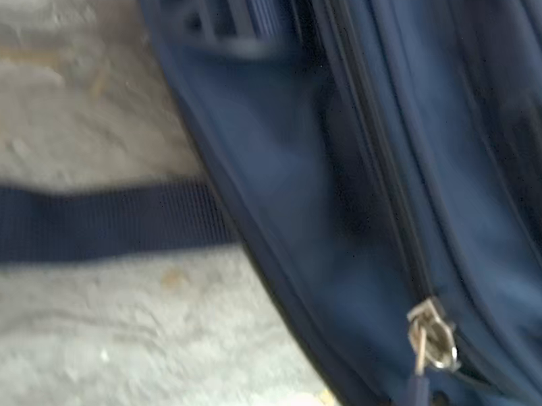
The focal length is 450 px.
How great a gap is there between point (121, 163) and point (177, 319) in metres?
0.054

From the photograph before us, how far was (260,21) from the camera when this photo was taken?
0.382ft

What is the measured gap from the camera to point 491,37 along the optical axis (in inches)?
3.40

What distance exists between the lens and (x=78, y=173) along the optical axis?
0.175 metres

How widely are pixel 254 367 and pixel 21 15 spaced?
137mm

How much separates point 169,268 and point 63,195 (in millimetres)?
39

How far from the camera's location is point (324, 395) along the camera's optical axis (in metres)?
0.192

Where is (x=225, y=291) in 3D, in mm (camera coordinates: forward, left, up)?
(185, 14, -30)

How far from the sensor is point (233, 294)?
0.608 ft

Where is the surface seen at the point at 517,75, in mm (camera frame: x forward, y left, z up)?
(82, -50, 24)

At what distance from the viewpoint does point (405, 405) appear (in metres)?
0.079

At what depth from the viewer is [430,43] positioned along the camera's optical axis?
0.298 ft

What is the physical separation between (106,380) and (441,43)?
0.148 meters

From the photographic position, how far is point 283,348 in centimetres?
18.9

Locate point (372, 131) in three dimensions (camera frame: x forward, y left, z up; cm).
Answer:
(9.4, -2.1, 1.4)

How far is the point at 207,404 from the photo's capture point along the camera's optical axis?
183 mm
